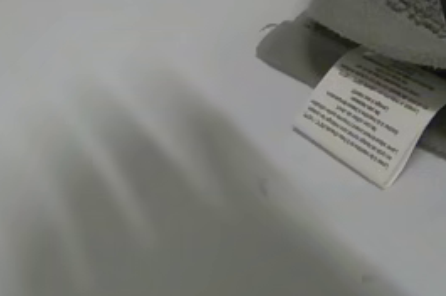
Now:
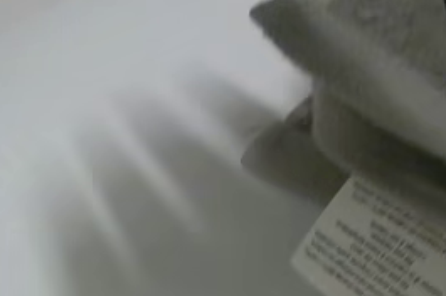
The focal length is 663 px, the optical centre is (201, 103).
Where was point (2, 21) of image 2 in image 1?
out of view
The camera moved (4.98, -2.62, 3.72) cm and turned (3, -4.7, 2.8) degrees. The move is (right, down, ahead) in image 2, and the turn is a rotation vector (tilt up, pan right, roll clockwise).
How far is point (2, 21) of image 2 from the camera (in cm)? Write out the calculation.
In image 1: out of view, so can't triangulate
Depth by eye ≈ 55.4 cm
